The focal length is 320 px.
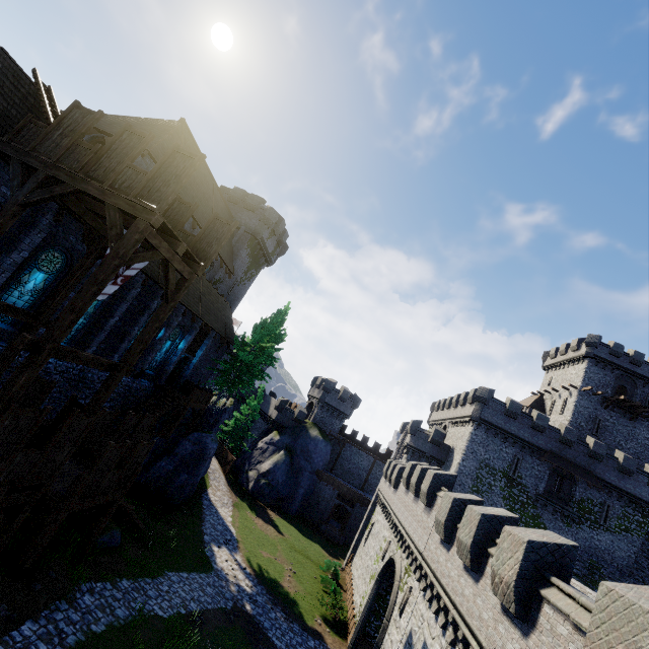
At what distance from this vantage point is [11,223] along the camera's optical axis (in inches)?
367

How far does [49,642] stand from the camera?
9.49 meters

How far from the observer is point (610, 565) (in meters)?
31.7

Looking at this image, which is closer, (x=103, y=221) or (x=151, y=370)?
(x=103, y=221)

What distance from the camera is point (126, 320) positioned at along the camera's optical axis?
763 inches

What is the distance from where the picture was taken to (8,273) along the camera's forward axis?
12.4 m

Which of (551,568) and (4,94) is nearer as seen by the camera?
(551,568)

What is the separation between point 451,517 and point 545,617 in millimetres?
6600

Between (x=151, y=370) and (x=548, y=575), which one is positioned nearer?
(x=548, y=575)

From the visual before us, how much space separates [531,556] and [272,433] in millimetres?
40450

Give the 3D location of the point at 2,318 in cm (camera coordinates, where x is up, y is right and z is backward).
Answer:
(23, -1325, -1335)

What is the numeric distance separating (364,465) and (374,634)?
2856 centimetres

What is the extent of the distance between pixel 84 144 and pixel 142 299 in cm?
1146

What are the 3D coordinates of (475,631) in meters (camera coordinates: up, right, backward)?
(-9.07, 4.45, -9.59)

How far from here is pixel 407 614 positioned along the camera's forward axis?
15.6 metres

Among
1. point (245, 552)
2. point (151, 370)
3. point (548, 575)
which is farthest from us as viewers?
point (245, 552)

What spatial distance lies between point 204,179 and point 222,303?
10.8 m

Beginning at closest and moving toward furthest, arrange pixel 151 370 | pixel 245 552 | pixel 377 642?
pixel 377 642 → pixel 151 370 → pixel 245 552

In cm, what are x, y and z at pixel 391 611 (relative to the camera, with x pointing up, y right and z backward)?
(-1523, 357, -1719)

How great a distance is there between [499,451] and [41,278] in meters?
41.2

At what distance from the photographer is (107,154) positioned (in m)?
9.68

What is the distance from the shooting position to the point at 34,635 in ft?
30.9

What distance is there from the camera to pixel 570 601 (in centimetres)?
725
